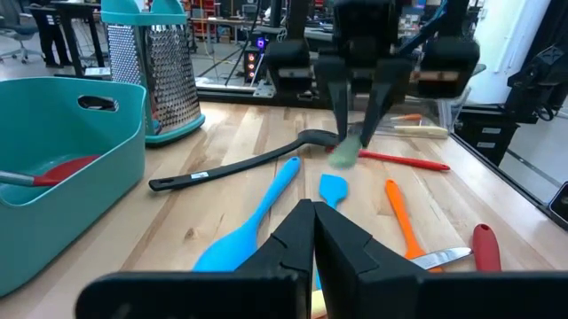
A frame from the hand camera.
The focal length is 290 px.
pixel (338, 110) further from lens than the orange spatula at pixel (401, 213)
Nope
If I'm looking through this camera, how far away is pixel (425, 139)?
Roughly 59.1 centimeters from the viewpoint.
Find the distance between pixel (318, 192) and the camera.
The camera is 39.6 centimeters from pixel (318, 192).
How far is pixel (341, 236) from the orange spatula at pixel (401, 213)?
Looks like 31.4 centimeters.
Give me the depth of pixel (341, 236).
Close to 7.6 centimeters.
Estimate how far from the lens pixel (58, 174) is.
That's 35.5 centimeters.
